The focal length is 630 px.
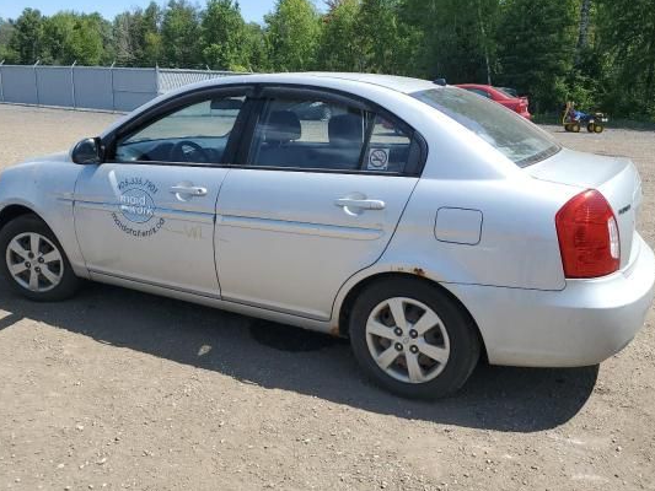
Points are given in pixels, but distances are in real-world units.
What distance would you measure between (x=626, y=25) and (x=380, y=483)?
103 ft

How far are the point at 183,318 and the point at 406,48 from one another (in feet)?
139

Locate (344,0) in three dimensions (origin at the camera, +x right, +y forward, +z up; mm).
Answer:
(1700, 62088, 24333)

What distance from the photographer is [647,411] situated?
11.2 feet

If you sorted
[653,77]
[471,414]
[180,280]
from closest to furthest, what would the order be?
1. [471,414]
2. [180,280]
3. [653,77]

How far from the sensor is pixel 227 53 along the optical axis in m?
64.7

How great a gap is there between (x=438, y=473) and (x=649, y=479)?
948mm

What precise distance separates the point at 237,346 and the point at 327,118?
1590 millimetres

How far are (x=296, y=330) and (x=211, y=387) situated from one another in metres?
0.94

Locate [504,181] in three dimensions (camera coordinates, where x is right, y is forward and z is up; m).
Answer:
(0.87, 3.11, 0.32)

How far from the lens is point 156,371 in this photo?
3780mm

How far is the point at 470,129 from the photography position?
3376 millimetres

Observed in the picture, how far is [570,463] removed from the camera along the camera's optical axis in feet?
9.73

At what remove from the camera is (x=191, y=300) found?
415 centimetres

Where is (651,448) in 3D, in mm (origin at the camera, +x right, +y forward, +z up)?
(1580, 3085, -991)

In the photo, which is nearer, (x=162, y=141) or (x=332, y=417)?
(x=332, y=417)

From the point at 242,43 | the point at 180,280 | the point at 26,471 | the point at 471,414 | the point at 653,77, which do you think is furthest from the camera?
the point at 242,43

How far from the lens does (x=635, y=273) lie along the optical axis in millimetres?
3309

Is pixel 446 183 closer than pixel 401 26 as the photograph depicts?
Yes

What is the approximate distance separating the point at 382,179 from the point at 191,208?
4.15 feet

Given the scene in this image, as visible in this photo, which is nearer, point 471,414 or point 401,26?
point 471,414

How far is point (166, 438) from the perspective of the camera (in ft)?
10.2

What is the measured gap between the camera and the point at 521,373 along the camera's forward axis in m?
3.80
